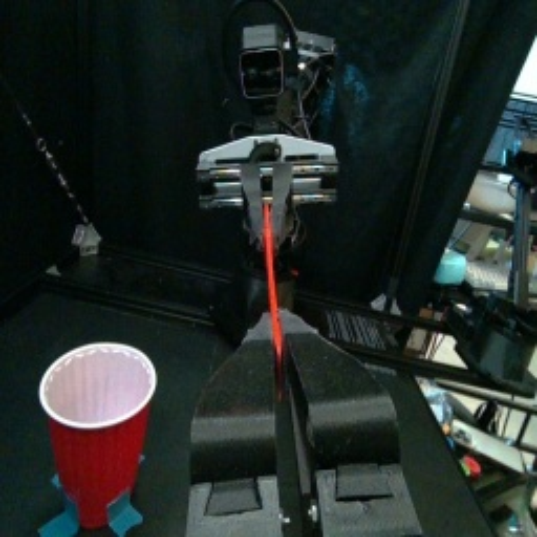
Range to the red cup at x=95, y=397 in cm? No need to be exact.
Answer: It's 37 cm away.
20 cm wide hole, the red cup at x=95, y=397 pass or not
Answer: yes
